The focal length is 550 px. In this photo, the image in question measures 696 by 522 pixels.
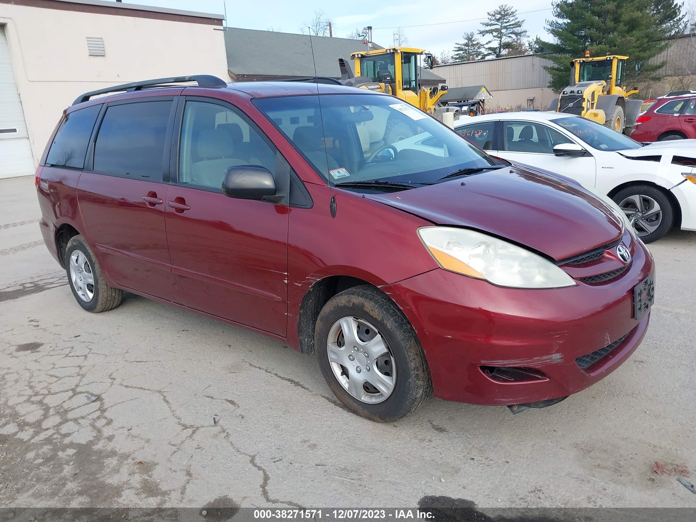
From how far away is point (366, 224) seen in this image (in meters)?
2.88

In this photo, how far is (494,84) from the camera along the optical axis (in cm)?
4709

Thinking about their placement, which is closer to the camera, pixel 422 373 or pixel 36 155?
pixel 422 373

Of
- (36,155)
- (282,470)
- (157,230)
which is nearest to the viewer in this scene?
(282,470)

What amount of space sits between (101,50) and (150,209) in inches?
826

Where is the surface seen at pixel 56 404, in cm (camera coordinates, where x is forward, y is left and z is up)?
(351, 185, -91)

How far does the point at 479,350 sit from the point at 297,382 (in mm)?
1479

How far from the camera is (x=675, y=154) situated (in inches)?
253

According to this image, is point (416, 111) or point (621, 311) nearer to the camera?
point (621, 311)

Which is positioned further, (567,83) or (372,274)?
(567,83)

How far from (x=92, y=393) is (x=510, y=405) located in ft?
8.69

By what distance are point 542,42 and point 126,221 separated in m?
42.6

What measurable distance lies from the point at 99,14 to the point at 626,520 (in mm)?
24378

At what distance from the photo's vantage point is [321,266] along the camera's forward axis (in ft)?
9.89

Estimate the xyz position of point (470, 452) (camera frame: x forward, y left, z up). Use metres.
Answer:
(2.85, -0.63, -0.99)

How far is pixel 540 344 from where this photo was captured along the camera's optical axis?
8.31ft

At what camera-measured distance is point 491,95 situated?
4559 centimetres

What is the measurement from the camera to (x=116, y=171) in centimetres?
439

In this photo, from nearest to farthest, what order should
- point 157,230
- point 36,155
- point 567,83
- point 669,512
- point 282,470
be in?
point 669,512 → point 282,470 → point 157,230 → point 36,155 → point 567,83

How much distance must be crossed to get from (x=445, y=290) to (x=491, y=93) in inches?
1912

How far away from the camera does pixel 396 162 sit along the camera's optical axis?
354cm

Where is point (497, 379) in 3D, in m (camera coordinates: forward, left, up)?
(2.64, -0.72, -0.57)

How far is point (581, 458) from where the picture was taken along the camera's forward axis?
2736 mm
